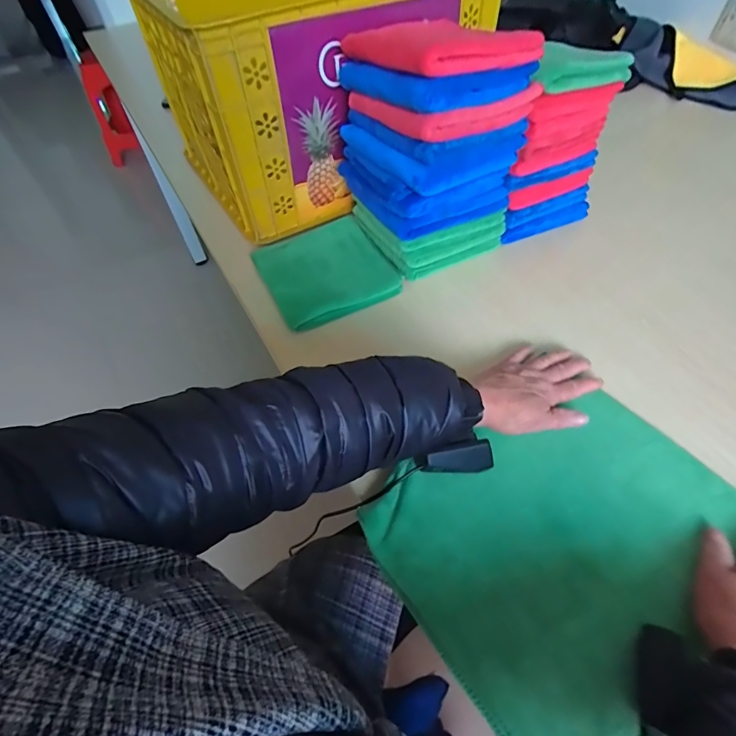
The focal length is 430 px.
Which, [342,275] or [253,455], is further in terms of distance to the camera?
[342,275]

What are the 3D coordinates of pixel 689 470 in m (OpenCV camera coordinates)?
(0.323, 0.103, 0.431)

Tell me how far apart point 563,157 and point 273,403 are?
597mm

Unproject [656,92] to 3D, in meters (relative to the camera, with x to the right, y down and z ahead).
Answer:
(0.726, -0.692, 1.079)

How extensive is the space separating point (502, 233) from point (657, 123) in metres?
0.722

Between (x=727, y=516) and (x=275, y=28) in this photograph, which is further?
(x=275, y=28)

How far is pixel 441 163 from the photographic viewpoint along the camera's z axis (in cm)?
50.2

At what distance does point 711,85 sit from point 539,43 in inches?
36.76

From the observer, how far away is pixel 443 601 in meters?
0.374

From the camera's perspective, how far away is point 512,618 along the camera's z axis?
1.184 ft

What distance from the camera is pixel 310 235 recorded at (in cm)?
67.8

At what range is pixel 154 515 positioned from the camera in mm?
231

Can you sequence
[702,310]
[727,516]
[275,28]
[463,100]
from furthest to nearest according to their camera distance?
[702,310] → [275,28] → [463,100] → [727,516]

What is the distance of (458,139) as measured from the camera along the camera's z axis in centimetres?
50.5

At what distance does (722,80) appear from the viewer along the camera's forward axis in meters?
1.089

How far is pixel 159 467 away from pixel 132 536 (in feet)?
0.117

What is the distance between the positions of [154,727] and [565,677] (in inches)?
12.48

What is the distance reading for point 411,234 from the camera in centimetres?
57.4

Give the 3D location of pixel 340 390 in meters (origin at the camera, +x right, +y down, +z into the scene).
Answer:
(-0.022, 0.018, 0.347)

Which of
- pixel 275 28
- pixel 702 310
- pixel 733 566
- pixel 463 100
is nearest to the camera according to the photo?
pixel 733 566

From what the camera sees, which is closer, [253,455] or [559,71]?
[253,455]

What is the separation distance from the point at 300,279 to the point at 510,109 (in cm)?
33.3

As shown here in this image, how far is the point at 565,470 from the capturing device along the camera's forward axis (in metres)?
0.434
